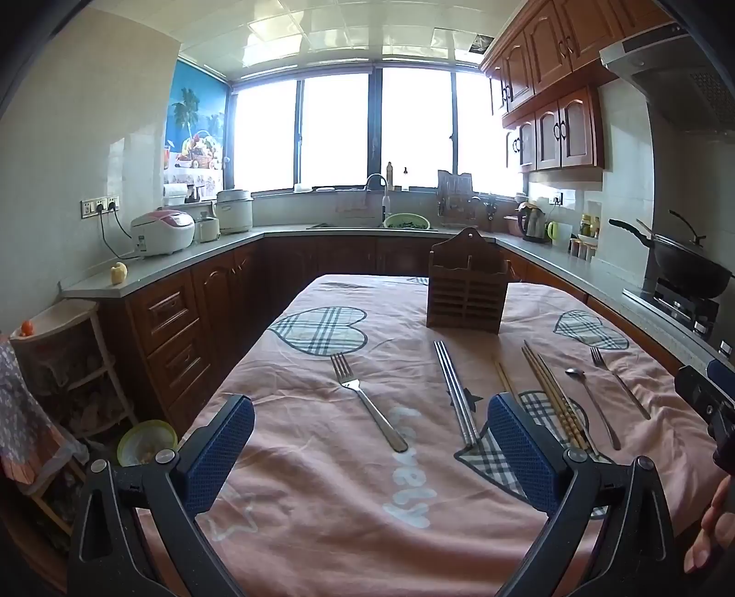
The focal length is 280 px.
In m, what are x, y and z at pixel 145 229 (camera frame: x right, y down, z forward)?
(-1.029, -0.386, 0.963)

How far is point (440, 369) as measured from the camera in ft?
1.294

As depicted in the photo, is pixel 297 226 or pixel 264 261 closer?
pixel 264 261

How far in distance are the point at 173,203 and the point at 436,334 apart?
1.774 metres

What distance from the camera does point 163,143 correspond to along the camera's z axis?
1146 millimetres

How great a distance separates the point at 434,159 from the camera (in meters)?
2.065

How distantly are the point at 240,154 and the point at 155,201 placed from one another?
3.861 ft

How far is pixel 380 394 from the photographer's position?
0.346m

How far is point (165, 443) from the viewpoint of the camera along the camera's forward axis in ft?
2.459

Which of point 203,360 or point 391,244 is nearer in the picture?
point 203,360

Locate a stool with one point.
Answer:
(63, 318)

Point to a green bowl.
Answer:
(406, 222)

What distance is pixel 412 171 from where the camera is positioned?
83.06 inches

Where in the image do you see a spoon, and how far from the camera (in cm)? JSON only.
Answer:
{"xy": [593, 404], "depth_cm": 29.1}

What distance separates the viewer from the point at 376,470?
9.40 inches

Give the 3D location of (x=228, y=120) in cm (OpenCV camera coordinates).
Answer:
(-126.6, -173.4, 187.6)

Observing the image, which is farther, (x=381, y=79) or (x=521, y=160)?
(x=381, y=79)

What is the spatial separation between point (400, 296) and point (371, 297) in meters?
0.070

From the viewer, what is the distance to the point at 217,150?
187.7 cm

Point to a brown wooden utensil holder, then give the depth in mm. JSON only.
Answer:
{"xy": [466, 291], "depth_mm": 495}

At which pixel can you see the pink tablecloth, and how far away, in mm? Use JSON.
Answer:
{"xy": [321, 482], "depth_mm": 222}

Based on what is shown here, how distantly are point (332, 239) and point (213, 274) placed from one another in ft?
2.390
